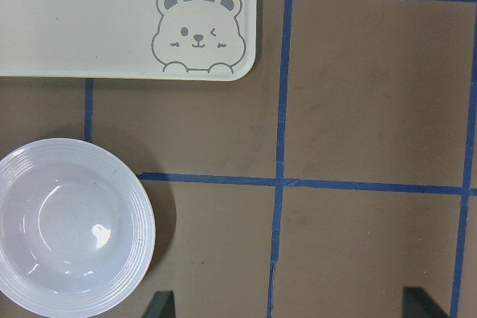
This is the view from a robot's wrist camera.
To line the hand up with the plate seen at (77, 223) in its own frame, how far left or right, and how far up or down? Left by 24.7 centimetres, down by 4.9 centimetres
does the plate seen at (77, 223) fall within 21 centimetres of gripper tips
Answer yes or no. No
